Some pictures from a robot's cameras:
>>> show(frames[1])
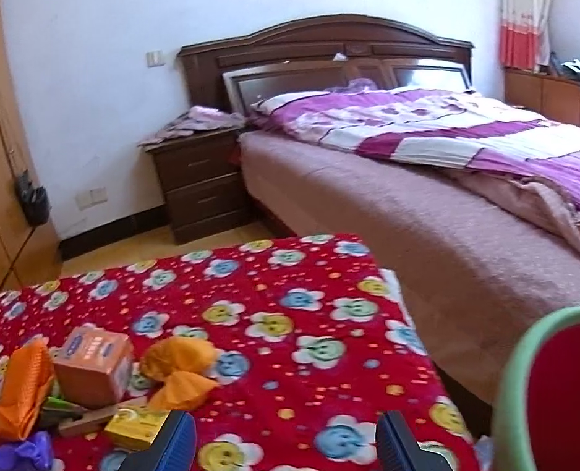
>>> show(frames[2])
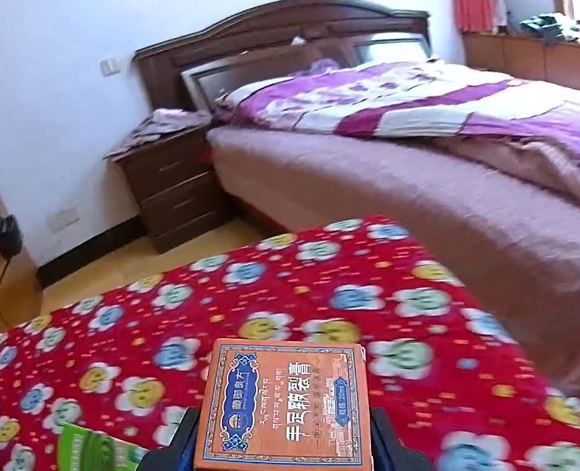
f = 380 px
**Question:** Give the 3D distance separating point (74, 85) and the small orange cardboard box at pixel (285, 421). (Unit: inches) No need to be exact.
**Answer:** around 81 inches

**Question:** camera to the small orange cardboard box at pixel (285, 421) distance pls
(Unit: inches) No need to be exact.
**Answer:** around 4 inches

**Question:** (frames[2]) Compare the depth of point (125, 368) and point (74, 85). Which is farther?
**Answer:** point (74, 85)

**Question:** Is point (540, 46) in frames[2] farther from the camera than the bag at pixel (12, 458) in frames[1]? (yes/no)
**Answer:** yes

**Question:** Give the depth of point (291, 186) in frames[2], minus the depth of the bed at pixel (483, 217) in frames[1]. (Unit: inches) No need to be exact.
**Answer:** 18 inches

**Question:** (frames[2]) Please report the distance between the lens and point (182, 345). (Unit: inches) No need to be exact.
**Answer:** around 11 inches

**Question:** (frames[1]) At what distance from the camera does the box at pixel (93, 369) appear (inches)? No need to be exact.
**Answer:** around 9 inches

